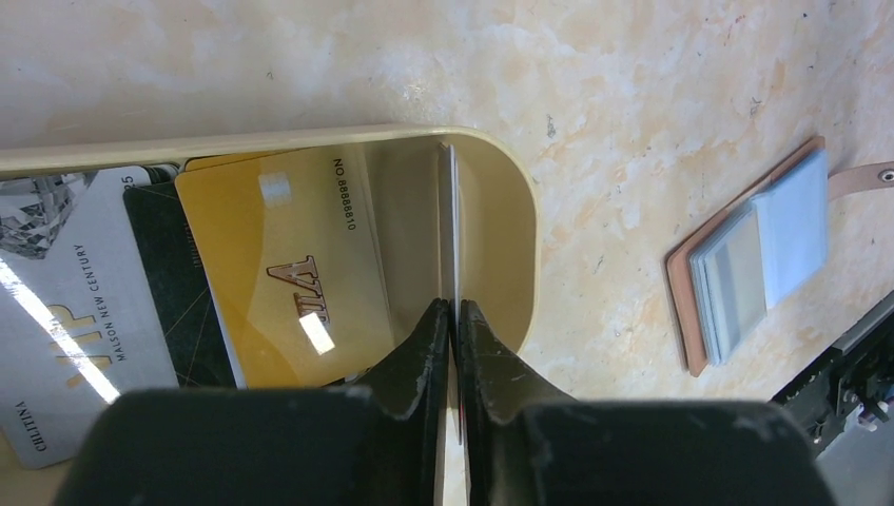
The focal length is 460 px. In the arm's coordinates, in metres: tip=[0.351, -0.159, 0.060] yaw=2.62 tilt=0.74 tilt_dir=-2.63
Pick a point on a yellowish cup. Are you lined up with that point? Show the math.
Yellowish cup: at (511, 211)
Going straight down, the gripper lands at: (405, 273)
Offset right in the image ≈ 0.025 m
Offset up in the image ≈ 0.031 m
Image right, in the arm's axes = (cos(yaw), sin(yaw)) = (cos(2.62), sin(2.62)) = (-0.867, 0.498)
Image up, in the arm's axes = (-sin(yaw), cos(yaw)) = (-0.498, -0.867)
Move = offset right × image right + offset up × image up = 0.025 × (-0.867, 0.498) + 0.031 × (-0.498, -0.867) = (-0.037, -0.014) m
New position = tip + move = (0.351, -0.159) + (-0.037, -0.014) = (0.314, -0.173) m
Length of the move = √((-0.037)² + (-0.014)²) = 0.040 m
Lined up (within 0.02 m)? 0.040 ≥ 0.02, so no
